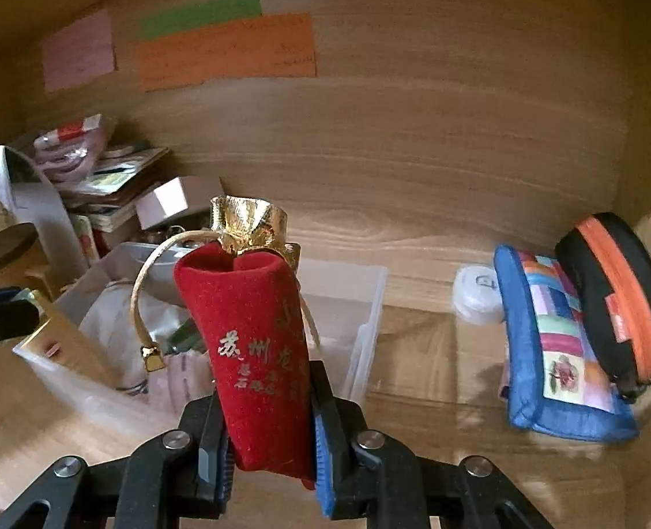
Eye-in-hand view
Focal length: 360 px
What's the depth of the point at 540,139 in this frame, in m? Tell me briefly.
From where the picture was taken, the point at 540,139 is about 0.274 meters away.
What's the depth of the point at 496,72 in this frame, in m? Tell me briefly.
From where the picture was taken, the point at 496,72 is about 0.256 meters away.
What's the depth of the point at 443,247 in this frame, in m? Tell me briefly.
From where the picture was taken, the point at 443,247 is about 0.360 meters away.
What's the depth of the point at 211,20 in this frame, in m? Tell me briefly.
From where the picture was taken, the point at 211,20 is about 0.280 meters away.
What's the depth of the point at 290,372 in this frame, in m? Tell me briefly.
From where the picture was taken, the point at 290,372 is about 0.090 meters away.
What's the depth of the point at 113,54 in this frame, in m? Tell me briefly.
From where the picture was taken, the point at 113,54 is about 0.309 meters away.
